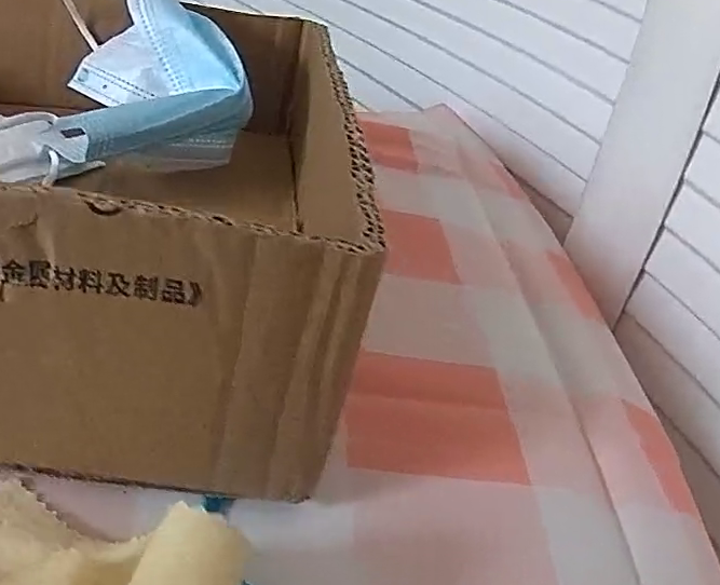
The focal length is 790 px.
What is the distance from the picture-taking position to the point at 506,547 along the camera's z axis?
0.679 ft

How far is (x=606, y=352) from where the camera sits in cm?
31.8

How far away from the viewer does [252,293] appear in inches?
6.39

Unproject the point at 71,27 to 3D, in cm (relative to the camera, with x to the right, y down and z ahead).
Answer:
(-12.8, -13.1, 35.4)

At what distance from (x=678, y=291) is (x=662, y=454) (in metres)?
0.12

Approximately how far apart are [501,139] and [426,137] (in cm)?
7.9

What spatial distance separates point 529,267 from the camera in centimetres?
35.9

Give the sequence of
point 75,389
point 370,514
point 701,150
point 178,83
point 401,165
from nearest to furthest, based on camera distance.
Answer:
point 75,389 → point 370,514 → point 178,83 → point 701,150 → point 401,165

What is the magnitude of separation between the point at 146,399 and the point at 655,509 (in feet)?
0.53

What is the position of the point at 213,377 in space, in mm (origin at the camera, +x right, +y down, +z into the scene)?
(-32, 18, 172)

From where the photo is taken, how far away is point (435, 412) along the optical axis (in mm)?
249

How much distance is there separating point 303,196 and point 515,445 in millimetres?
122

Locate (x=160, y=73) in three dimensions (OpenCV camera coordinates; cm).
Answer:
(-7.9, -9.4, 32.4)

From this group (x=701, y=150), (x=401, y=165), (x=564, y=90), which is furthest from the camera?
(x=564, y=90)

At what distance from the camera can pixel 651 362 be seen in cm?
37.8

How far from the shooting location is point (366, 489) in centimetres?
21.3

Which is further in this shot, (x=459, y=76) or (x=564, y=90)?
(x=459, y=76)

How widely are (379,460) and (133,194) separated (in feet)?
0.48

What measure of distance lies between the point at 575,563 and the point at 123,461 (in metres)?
0.12

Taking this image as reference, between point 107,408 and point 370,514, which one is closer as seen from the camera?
point 107,408

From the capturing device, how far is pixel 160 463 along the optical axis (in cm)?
18.6

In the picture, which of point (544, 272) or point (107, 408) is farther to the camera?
point (544, 272)

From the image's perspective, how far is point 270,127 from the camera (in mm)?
393
